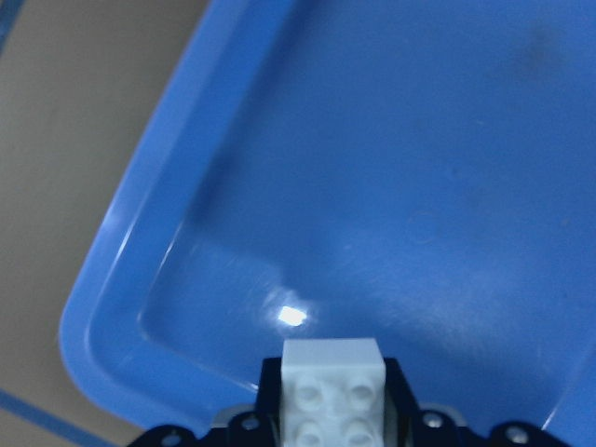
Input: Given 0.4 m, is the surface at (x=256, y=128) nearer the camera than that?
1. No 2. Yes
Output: 2
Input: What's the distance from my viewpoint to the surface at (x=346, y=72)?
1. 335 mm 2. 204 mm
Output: 2
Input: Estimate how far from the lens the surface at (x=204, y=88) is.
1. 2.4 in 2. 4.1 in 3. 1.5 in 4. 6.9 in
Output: 4
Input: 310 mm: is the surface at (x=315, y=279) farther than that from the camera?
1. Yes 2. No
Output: 2
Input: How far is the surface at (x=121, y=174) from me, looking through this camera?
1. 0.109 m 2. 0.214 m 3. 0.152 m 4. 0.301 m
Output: 2
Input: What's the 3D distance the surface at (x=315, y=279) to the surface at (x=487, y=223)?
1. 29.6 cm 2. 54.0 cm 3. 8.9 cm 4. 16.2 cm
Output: 3
